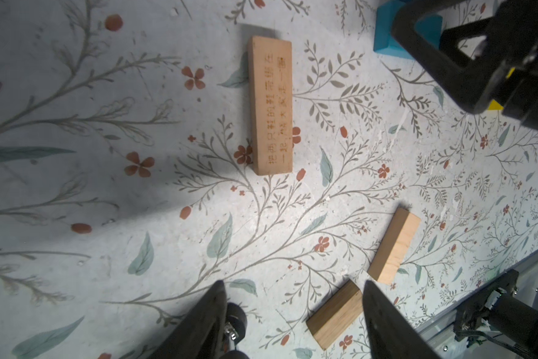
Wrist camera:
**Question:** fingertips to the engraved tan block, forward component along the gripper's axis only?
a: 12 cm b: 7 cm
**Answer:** b

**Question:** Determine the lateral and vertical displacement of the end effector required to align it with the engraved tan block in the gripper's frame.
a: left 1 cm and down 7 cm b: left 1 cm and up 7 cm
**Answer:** b

